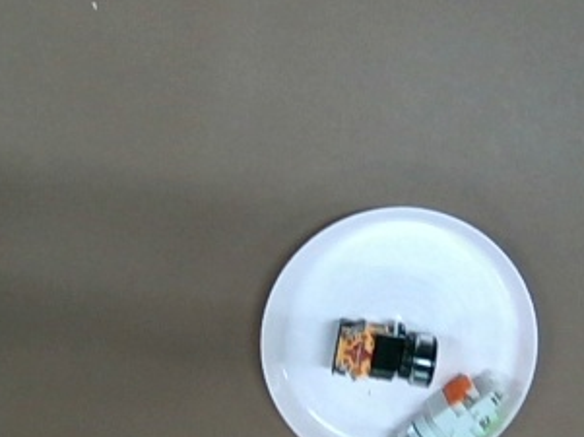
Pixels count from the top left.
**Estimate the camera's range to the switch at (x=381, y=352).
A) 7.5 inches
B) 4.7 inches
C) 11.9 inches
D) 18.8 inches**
D) 18.8 inches

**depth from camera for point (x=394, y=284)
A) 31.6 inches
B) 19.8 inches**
B) 19.8 inches

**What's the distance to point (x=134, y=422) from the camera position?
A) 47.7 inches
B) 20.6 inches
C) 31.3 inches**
B) 20.6 inches

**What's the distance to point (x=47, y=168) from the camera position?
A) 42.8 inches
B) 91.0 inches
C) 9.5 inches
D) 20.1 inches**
D) 20.1 inches

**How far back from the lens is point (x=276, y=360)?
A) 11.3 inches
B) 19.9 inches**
B) 19.9 inches

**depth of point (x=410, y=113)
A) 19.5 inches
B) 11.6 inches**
A) 19.5 inches

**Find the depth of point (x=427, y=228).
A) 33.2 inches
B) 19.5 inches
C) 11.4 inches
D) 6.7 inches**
B) 19.5 inches

